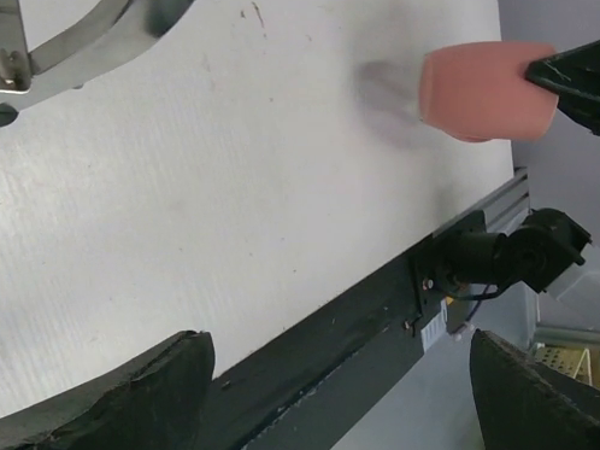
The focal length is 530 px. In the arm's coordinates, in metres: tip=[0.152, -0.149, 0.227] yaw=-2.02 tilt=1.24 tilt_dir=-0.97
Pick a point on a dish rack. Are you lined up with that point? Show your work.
Dish rack: pixel (25, 75)
Going straight down, the gripper lands at: (20, 330)
Offset right in the picture ≈ -0.040 m
Offset up in the picture ≈ 0.094 m
Picture right, in the arm's axes = (cos(yaw), sin(yaw)) = (cos(-2.02), sin(-2.02)) = (-0.434, -0.901)
Picture up, in the arm's axes = (-sin(yaw), cos(yaw)) = (0.901, -0.434)
Move = offset right × picture right + offset up × picture up = -0.040 × (-0.434, -0.901) + 0.094 × (0.901, -0.434) = (0.102, -0.005) m
Goal = tip + move = (0.152, -0.149) + (0.102, -0.005) = (0.254, -0.154) m
Length of the move = √(0.102² + (-0.005)²) = 0.102 m
Lined up (within 0.02 m)? 0.102 ≥ 0.02, so no
